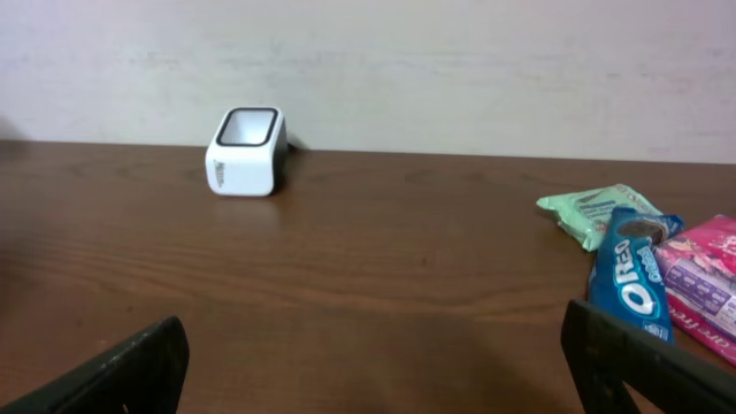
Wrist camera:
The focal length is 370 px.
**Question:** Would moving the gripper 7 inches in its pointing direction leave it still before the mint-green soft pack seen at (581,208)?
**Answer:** Yes.

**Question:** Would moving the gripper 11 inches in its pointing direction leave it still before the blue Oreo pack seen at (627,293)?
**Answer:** No.

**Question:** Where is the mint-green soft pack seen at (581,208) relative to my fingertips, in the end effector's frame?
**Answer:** Right: 9.3 inches, down: 4.0 inches, forward: 11.8 inches.

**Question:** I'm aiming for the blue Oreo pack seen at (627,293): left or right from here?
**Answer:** Right.

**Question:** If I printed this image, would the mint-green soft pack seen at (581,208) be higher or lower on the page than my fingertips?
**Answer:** Higher.

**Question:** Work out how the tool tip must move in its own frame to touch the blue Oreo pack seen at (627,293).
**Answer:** Right: 8.3 inches, down: 4.6 inches, forward: 6.7 inches.

